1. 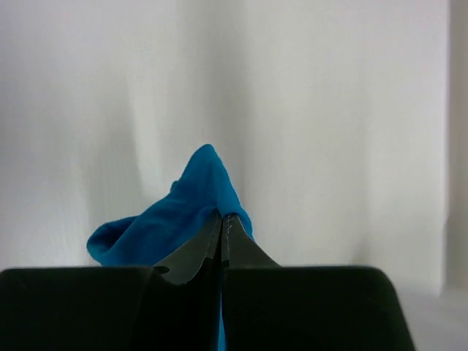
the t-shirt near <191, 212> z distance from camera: 15.8 cm
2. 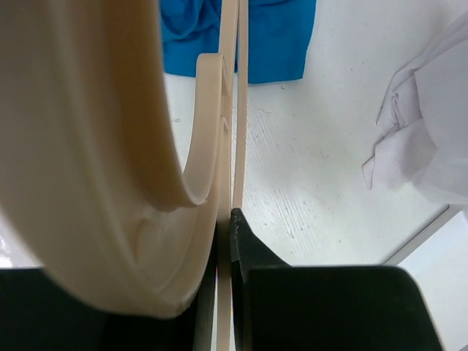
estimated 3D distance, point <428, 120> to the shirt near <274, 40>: 18.6 cm
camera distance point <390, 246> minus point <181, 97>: 6.8 cm
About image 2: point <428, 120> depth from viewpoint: 30.8 cm
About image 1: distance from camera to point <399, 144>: 46.3 cm
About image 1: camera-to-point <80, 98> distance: 25.8 cm
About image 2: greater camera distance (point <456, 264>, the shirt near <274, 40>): Point <456, 264>
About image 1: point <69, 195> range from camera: 25.9 cm
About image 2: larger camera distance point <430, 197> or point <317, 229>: Point <317, 229>
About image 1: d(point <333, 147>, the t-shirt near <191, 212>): 29.6 cm
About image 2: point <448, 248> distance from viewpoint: 37.4 cm
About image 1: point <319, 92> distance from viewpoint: 38.2 cm
